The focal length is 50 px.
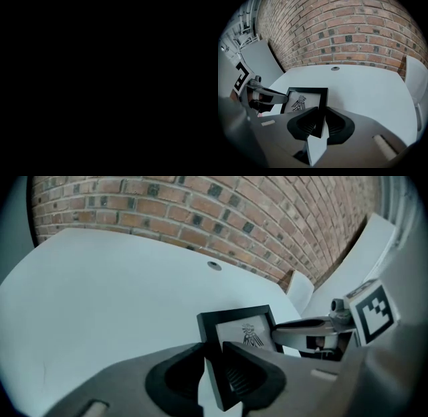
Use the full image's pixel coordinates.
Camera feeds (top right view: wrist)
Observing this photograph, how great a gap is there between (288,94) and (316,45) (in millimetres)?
397

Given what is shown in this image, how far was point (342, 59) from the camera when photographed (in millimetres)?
337

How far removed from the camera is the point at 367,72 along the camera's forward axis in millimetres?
218

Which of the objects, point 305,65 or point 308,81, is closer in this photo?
point 308,81

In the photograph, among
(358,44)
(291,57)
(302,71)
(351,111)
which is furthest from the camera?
(291,57)

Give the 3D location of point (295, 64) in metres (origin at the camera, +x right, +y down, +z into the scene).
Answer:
(-0.396, -0.271, 0.633)

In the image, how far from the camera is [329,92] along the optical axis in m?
0.20

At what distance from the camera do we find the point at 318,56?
1.333 feet

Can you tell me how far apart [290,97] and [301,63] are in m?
0.53

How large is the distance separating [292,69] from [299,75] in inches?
14.17

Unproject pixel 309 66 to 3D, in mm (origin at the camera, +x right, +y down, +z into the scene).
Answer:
(-141, -188, 504)

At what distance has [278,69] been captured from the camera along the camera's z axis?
763 mm

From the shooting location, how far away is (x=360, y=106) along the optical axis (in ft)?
0.42

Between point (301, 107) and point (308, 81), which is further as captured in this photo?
point (308, 81)

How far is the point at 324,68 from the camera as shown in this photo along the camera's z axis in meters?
0.36

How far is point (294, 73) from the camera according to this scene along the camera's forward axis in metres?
0.47

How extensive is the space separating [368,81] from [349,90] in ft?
0.37
